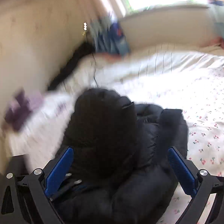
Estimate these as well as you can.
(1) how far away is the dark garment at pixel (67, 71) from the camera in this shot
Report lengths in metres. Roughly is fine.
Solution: 1.02m.
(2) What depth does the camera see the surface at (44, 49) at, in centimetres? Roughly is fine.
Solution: 101cm.
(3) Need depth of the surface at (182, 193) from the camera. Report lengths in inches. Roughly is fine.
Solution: 7in.
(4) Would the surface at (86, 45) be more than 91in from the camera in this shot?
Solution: No.
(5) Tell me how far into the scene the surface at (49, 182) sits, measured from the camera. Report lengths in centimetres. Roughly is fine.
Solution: 6cm.
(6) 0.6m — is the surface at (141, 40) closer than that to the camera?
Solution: No.
